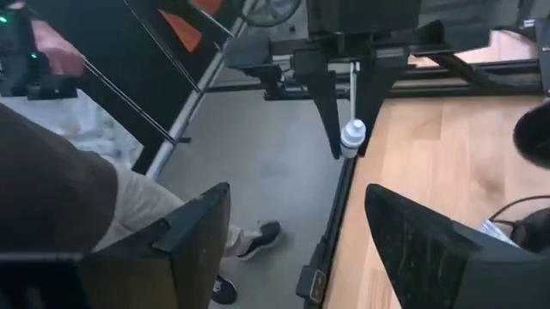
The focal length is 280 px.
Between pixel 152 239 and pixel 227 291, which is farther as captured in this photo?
pixel 227 291

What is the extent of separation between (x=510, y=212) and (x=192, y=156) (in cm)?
209.6

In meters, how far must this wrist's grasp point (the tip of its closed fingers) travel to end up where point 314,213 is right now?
1.456

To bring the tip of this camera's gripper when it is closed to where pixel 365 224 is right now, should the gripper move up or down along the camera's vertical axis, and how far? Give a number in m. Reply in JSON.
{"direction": "down", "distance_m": 0.107}

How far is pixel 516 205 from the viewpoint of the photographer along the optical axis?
0.419 metres

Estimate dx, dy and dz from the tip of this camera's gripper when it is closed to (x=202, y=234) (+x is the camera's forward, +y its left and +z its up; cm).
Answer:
(-3.3, 3.0, -0.3)

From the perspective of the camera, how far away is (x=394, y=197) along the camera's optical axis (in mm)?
90

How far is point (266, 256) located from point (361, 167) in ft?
3.569

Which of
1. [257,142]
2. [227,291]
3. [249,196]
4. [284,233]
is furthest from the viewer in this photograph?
[257,142]

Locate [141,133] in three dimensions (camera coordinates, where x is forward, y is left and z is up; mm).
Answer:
(2257, 1067, 168)

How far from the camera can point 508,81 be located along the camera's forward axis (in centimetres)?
51.4

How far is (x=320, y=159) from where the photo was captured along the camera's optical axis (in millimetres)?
1696

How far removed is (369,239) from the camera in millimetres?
481

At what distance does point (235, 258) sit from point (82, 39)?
5.766 feet

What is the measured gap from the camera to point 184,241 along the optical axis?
6.5cm

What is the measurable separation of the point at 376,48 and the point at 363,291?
0.385 meters

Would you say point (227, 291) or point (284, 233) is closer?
point (227, 291)

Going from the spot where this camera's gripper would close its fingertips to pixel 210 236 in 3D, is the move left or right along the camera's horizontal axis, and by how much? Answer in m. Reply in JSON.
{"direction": "left", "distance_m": 0.029}

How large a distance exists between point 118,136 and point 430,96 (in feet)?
6.933

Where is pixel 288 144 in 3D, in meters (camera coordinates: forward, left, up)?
(1.878, -0.104, 0.064)

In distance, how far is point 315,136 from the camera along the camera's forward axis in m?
1.814

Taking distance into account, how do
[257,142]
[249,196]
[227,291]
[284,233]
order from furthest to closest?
[257,142], [249,196], [284,233], [227,291]

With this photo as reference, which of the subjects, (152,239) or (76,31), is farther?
(76,31)

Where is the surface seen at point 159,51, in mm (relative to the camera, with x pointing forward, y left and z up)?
(2338, 955, 862)

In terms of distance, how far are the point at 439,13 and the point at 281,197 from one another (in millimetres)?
1518

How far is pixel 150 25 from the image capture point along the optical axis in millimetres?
2230

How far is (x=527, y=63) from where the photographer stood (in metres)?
0.518
